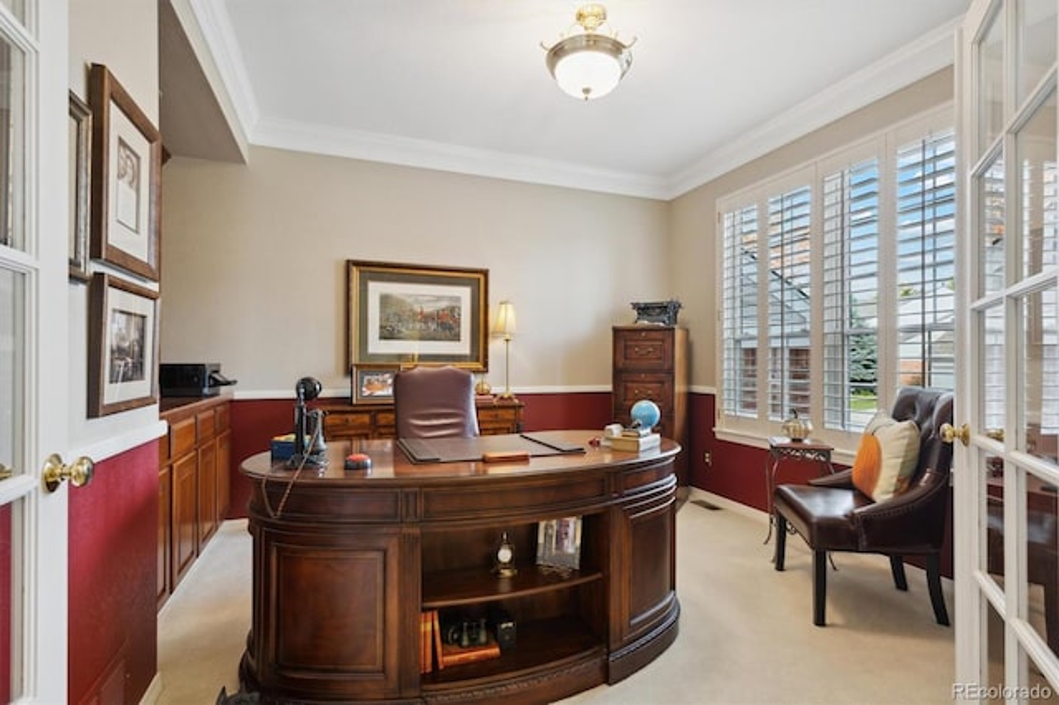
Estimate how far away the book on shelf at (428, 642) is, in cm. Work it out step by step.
Edges: (428, 610), (425, 674)
Actual size ≈ 23.0 cm
Size in pixels = √((428 - 425)² + (674 - 610)²) = 64 px
Focal length ≈ 540 px
Distance from the camera = focal length × actual size / size in pixels = 540 × 23.0 / 64 = 194.1 cm
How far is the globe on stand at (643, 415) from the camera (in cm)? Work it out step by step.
Edges: (644, 399), (644, 431)
Actual size ≈ 14.4 cm
Size in pixels = 431 - 399 = 32 px
Distance from the camera = focal length × actual size / size in pixels = 540 × 14.4 / 32 = 243.0 cm
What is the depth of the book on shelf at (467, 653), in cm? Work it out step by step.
Edges: (436, 654), (500, 654)
Actual size ≈ 23.9 cm
Size in pixels = 500 - 436 = 64 px
Distance from the camera = focal length × actual size / size in pixels = 540 × 23.9 / 64 = 201.7 cm
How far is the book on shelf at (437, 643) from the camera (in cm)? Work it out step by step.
Edges: (434, 610), (441, 670)
Actual size ≈ 22.0 cm
Size in pixels = √((441 - 434)² + (670 - 610)²) = 60 px
Distance from the camera = focal length × actual size / size in pixels = 540 × 22.0 / 60 = 198.0 cm
